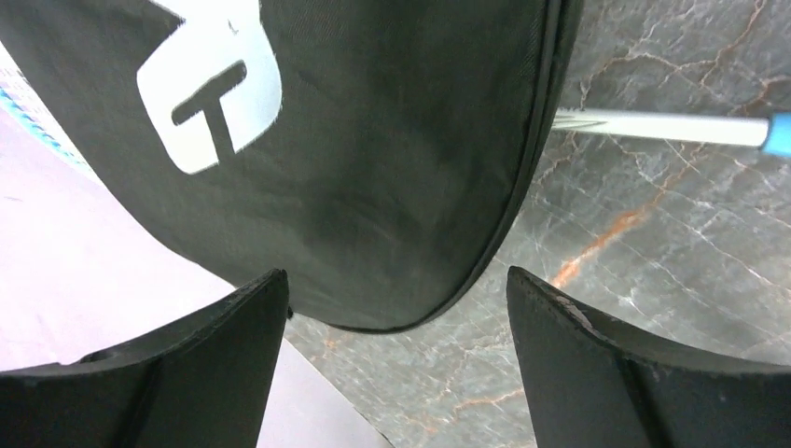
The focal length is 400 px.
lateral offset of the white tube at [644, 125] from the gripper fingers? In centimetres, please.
6.8 cm right
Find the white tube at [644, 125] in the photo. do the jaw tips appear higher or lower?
lower
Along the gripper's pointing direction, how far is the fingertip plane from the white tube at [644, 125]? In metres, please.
~0.009 m
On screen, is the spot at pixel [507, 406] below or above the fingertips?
below
